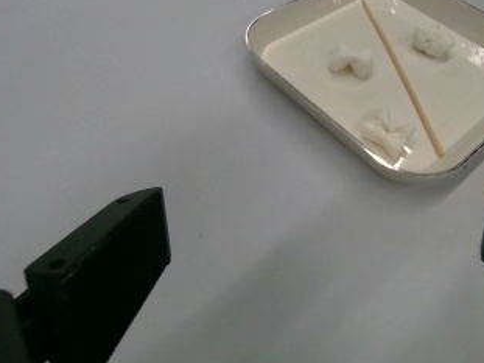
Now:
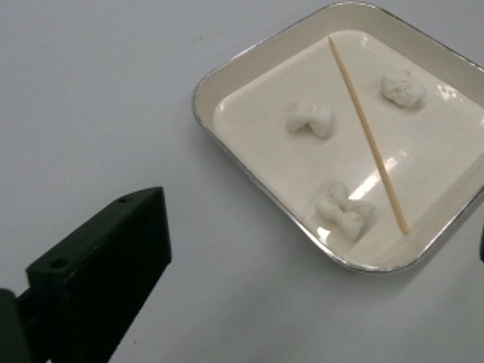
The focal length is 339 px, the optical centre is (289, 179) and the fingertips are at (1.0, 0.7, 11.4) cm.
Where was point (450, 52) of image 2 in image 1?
[475, 10]
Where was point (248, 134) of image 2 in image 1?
[294, 73]
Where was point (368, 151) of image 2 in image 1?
[403, 91]
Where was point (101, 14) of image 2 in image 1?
out of view
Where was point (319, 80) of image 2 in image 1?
[356, 33]
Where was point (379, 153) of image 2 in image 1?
[414, 92]
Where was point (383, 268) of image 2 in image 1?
[428, 172]
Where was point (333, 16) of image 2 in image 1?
out of view
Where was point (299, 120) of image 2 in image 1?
[342, 60]
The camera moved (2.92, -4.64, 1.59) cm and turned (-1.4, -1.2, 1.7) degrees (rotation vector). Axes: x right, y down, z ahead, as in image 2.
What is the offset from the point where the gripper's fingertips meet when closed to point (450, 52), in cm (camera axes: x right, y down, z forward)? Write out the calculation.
Same point in image 1: (475, 10)
Lens distortion: small
Without the rotation = (475, 10) rotated by (1.4, 1.2, -1.7) degrees = (481, -8)
Shift in y = -8 - 52 = -60 px
Pixels from centre = -8 - 179 = -187 px
Depth = (focal length * move down - pixels from centre * move ahead) / shift = (339 * (-4.64) - (-187) * 1.59) / (-60) = (-1572.96 - (-297.33)) / (-60) = -1275.63 / (-60) = 21.3 cm
Right of the camera = (x - centre x) * depth / focal length = (450 - 289) * 21.3 / 339 = 10.1 cm
Down from the camera = (y - centre y) * depth / focal length = (52 - 179) * 21.3 / 339 = -8.0 cm
From the fingertips = (right, down, depth) - fingertips = (10.1, -8.0, 21.3) - (1.0, 0.7, 11.4) = (9.1, -8.7, 9.9) cm
If I closed now, would that point be between the fingertips? no
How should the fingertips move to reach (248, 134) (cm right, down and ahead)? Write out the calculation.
Same point in image 1: (294, 73)
Lens distortion: small
Without the rotation = (294, 73) rotated by (1.4, 1.2, -1.7) degrees = (298, 64)
Shift in y = 64 - 134 = -70 px
Pixels from centre = 64 - 179 = -115 px
Depth = (focal length * move down - pixels from centre * move ahead) / shift = (339 * (-4.64) - (-115) * 1.59) / (-70) = (-1572.96 - (-182.85)) / (-70) = -1390.11 / (-70) = 19.9 cm
Right of the camera = (x - centre x) * depth / focal length = (248 - 289) * 19.9 / 339 = -2.4 cm
Down from the camera = (y - centre y) * depth / focal length = (134 - 179) * 19.9 / 339 = -2.6 cm
From the fingertips = (right, down, depth) - fingertips = (-2.4, -2.6, 19.9) - (1.0, 0.7, 11.4) = (-3.4, -3.3, 8.5) cm
If I closed now, would that point be between the fingertips? no
